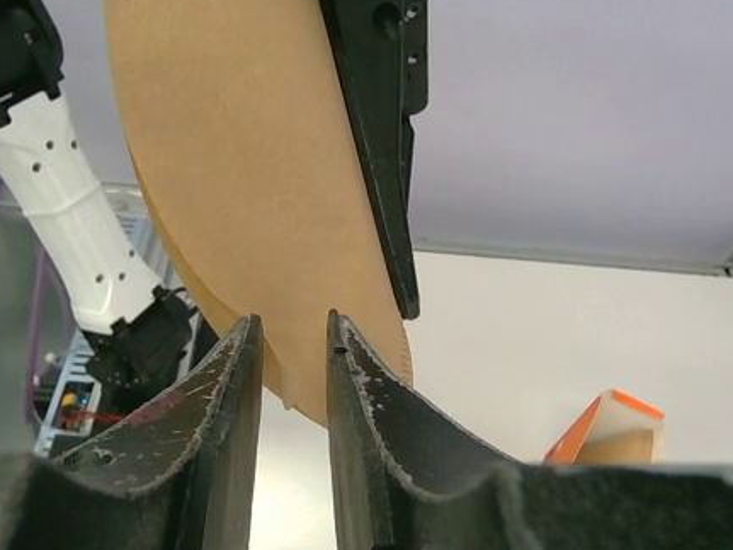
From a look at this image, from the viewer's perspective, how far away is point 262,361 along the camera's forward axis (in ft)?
0.49

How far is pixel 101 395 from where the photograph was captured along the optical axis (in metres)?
0.66

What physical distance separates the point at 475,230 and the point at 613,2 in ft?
1.12

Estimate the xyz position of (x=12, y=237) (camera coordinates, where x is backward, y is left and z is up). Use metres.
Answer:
(-0.778, 0.432, 0.045)

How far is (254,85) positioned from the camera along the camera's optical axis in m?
0.15

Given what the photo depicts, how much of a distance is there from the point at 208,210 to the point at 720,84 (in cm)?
78.7

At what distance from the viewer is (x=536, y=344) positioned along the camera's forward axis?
0.79m

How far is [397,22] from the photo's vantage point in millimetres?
176

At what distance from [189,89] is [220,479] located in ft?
0.29

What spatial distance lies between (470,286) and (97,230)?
0.47m

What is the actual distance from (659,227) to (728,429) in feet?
0.98

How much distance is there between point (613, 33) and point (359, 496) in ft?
2.45

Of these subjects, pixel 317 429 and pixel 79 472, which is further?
pixel 317 429

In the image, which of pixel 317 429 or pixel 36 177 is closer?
pixel 36 177

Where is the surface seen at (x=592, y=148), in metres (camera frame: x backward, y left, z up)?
(-0.835, -0.277, 0.155)

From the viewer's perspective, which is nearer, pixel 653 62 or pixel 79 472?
pixel 79 472

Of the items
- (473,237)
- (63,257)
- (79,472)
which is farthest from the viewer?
(473,237)

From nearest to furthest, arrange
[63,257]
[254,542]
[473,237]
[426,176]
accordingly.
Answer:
[63,257]
[254,542]
[426,176]
[473,237]

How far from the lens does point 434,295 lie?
0.82 meters

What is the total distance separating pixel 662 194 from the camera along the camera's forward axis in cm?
89.0

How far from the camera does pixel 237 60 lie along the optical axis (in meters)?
0.14

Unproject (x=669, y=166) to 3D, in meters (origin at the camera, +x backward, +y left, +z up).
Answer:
(-0.855, -0.377, 0.137)

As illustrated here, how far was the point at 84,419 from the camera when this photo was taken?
0.64 meters
